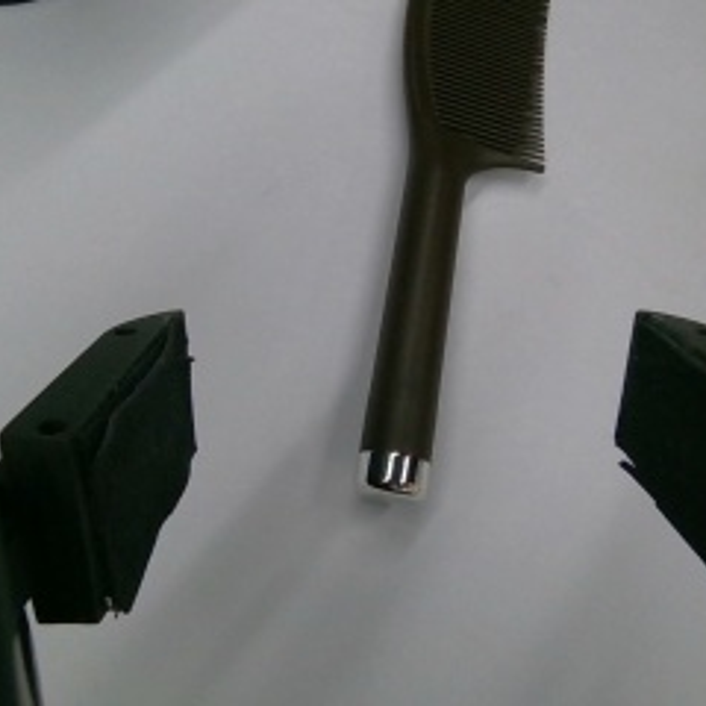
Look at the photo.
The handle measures 1.7 cm across.
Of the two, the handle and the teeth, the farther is the teeth.
